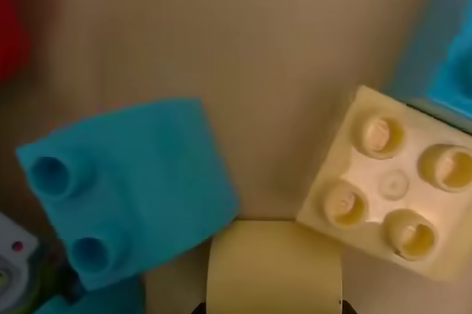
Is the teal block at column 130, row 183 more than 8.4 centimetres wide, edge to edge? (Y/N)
N
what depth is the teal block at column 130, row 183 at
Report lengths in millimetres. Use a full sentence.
Relative to the camera, the teal block at column 130, row 183 sits at a depth of 64 millimetres.
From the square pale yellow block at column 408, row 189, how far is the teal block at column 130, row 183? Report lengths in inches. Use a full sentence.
The direct distance between the square pale yellow block at column 408, row 189 and the teal block at column 130, row 183 works out to 2.3 inches.
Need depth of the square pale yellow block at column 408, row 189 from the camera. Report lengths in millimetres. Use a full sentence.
In this image, the depth of the square pale yellow block at column 408, row 189 is roughly 71 millimetres.
